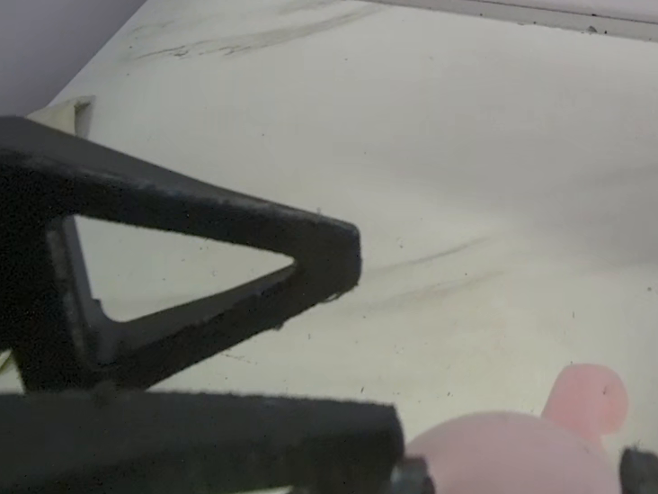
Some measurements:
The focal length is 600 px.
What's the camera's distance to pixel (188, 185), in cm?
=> Estimated at 14.8 cm.
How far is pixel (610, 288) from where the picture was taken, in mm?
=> 290 mm or so.
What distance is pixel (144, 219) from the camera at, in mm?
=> 146 mm or so.
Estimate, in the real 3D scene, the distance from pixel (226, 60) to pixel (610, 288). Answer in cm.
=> 39.9 cm
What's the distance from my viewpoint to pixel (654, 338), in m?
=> It's about 0.268 m away.
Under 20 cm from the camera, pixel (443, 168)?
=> no
